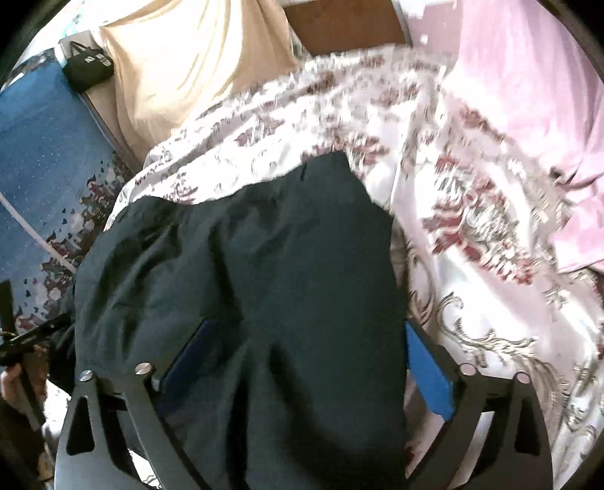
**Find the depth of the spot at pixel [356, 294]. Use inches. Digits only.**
4.6

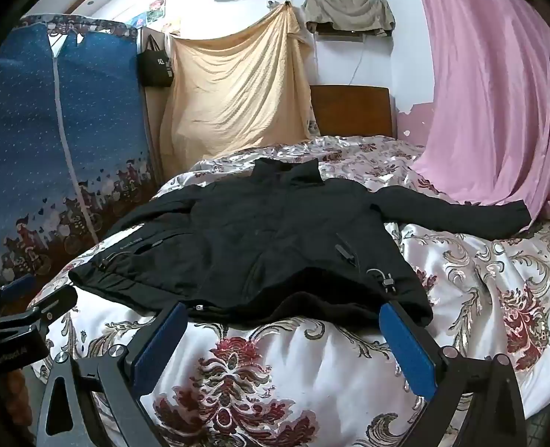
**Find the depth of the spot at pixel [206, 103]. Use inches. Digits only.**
60.3

